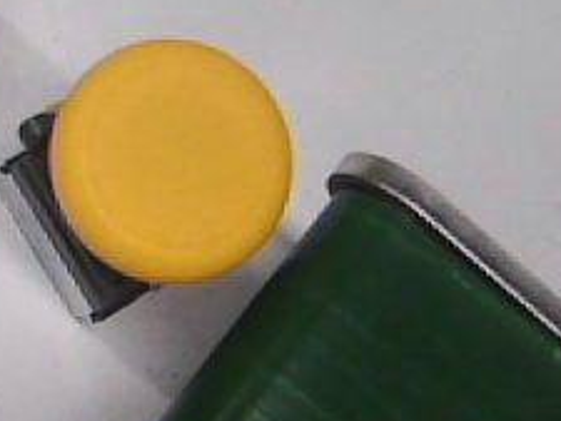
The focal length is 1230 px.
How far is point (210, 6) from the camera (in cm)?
27.6
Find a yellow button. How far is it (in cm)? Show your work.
Position in the image: (168, 145)
Endpoints: (170, 41), (170, 282)
Size in pixels = 282 - 41 = 241 px
Real size ≈ 3.8 cm
Distance from the camera = focal length · real size / size in pixels = 1230 · 3.8 / 241 = 19.4 cm
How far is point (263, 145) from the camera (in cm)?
19.5
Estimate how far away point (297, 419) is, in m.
0.200
